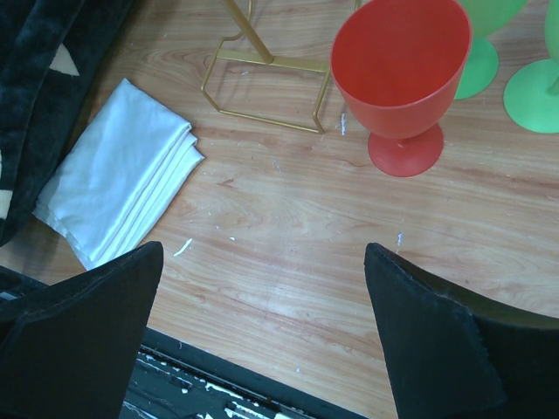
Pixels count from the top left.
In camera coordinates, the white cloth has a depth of 47.3 cm.
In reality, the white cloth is 23.3 cm wide.
